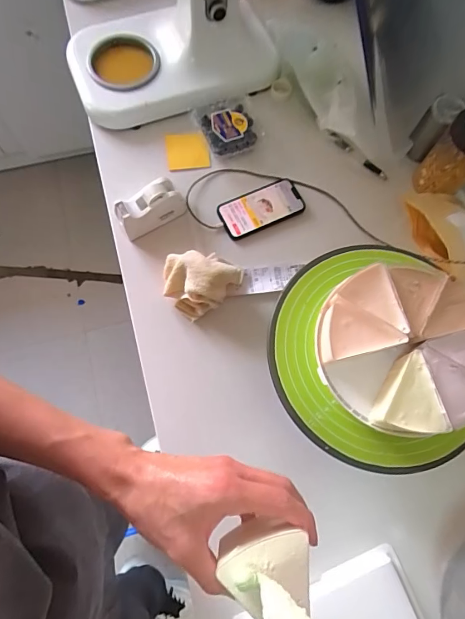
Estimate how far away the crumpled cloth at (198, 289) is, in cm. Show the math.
Edges: (163, 275), (243, 275)
Physical span across the line of sight ≈ 12.7 cm
Span in pixels = 243 − 163 = 80 px
Focal length ≈ 390 px
Distance from the camera = focal length × physical span / span in pixels = 390 × 12.7 / 80 = 61.9 cm
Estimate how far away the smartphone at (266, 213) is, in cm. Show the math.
Edges: (222, 224), (298, 192)
Physical span across the line of sight ≈ 14.6 cm
Span in pixels = √((298 − 222)² + (224 − 192)²) = 82 px
Distance from the camera = focal length × physical span / span in pixels = 390 × 14.6 / 82 = 69.4 cm
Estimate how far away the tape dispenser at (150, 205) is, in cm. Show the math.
Edges: (121, 225), (180, 193)
Physical span across the line of sight ≈ 11.3 cm
Span in pixels = √((180 − 121)² + (225 − 193)²) = 67 px
Distance from the camera = focal length × physical span / span in pixels = 390 × 11.3 / 67 = 65.8 cm
